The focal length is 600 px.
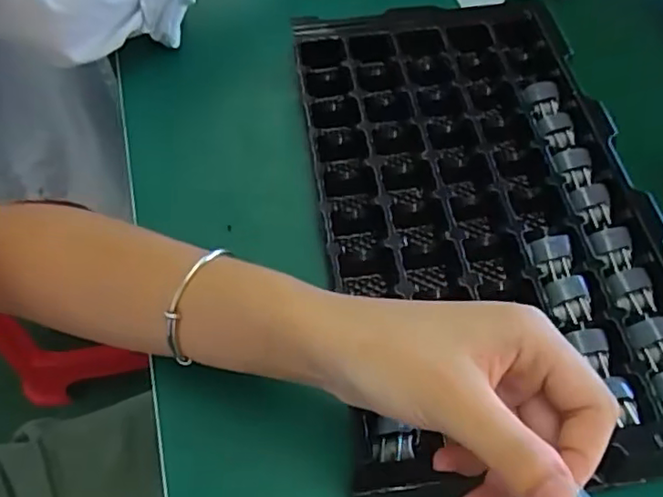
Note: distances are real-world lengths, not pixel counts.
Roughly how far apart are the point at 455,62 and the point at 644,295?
0.707 feet

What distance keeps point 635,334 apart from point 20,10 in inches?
17.48

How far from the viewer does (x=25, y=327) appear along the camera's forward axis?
97.3 cm

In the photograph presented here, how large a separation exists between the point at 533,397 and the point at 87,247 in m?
0.23

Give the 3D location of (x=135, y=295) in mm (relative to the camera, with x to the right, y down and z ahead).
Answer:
(-102, 25, 313)

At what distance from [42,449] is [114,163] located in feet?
1.08

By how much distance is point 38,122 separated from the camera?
637 millimetres

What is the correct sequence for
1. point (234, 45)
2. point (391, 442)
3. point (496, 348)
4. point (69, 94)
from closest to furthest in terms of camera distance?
point (496, 348) < point (391, 442) < point (234, 45) < point (69, 94)

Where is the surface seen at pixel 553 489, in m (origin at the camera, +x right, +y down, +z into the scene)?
(0.076, 0.083, 0.203)

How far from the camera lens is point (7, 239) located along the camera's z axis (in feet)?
1.05

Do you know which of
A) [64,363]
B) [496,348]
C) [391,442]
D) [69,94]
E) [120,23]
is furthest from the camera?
[64,363]

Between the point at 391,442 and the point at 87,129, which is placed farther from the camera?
the point at 87,129

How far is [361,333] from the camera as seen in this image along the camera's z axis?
243mm

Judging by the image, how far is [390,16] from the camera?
1.575 feet

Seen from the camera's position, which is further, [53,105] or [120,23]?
[53,105]

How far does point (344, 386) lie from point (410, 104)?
9.79 inches

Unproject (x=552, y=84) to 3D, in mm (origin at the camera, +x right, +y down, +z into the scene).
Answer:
(158, -117, 443)

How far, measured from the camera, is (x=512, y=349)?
0.768 feet

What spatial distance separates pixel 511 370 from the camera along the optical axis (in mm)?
240

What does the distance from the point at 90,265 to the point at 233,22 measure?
0.31 m

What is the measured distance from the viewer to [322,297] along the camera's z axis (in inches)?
10.36

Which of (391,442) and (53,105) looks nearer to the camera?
(391,442)

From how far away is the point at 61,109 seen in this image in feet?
2.03
